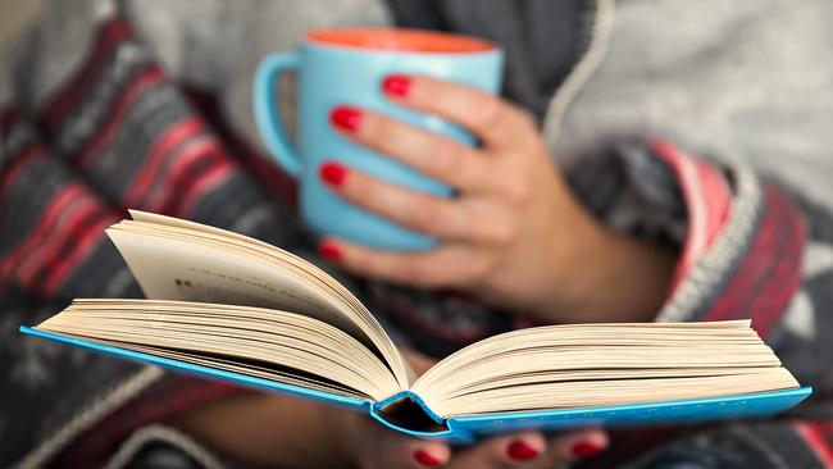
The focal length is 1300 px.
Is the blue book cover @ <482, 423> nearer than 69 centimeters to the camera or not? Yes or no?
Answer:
Yes
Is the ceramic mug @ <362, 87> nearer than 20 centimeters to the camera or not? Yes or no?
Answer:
No
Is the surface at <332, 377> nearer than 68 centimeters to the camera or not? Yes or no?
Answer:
Yes
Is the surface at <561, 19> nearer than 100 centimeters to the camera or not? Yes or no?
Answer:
Yes
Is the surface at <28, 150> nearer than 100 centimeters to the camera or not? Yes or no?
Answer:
Yes
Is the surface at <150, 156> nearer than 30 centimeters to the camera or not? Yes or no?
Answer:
No
